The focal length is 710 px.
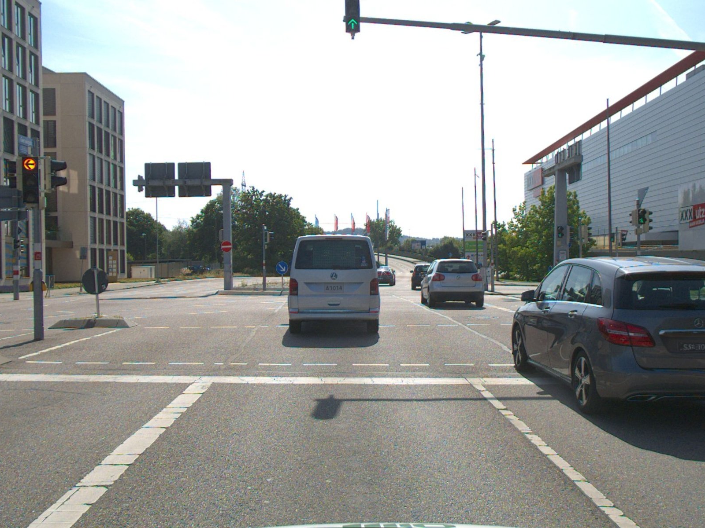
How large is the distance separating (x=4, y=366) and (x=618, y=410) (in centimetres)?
805

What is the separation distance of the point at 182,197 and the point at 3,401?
3282 cm

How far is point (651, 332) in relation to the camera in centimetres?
622

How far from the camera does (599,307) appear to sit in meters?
7.11

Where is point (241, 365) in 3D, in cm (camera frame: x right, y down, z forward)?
(-157, 137, 1010)

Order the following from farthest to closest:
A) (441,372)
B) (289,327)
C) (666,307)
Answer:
(289,327) → (441,372) → (666,307)

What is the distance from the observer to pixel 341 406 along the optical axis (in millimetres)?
7438

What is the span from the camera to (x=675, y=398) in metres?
6.12

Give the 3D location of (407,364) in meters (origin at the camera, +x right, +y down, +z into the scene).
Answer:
(0.80, 1.39, 10.31)

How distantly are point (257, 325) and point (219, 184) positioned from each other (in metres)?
23.4

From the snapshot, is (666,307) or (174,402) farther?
(174,402)

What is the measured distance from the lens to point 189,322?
17.5 metres

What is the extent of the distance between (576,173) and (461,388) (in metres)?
27.1

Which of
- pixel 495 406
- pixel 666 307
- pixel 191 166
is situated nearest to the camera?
pixel 666 307

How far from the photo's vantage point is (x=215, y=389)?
27.7 feet

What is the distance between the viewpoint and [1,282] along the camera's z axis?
61428 millimetres

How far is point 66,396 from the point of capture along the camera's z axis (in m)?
7.90

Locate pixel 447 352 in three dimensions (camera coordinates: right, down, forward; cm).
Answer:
(154, 138, 1154)

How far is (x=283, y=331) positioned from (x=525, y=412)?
8321 millimetres

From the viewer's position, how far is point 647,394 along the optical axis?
20.1ft

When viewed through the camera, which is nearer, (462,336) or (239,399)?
(239,399)

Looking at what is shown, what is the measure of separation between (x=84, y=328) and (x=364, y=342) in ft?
22.3
